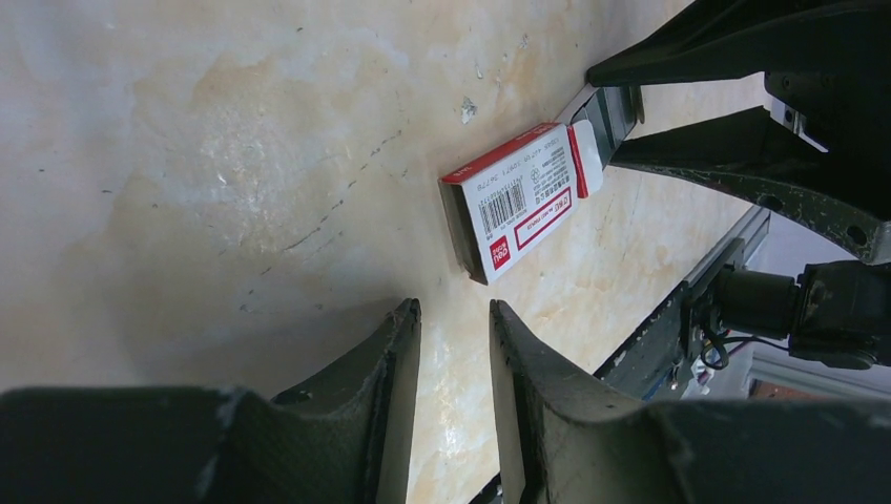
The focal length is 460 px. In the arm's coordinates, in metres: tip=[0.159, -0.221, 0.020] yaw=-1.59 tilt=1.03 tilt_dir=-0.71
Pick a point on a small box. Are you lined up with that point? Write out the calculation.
Small box: at (509, 193)
Going straight down, the gripper lands at: (426, 303)
Gap right in the image ≈ 0.029 m
Gap up in the image ≈ 0.038 m
Image right, in the arm's axes = (cos(yaw), sin(yaw)) = (cos(-1.59), sin(-1.59)) = (-0.019, -1.000)
Image up, in the arm's axes = (-sin(yaw), cos(yaw)) = (1.000, -0.019)
Move = gap right × image right + gap up × image up = 0.029 × (-0.019, -1.000) + 0.038 × (1.000, -0.019) = (0.037, -0.030) m
Goal = tip + move = (0.159, -0.221) + (0.037, -0.030) = (0.196, -0.251) m
Length of the move = √(0.037² + (-0.030)²) = 0.048 m
Lined up (within 0.02 m)? 0.048 ≥ 0.02, so no
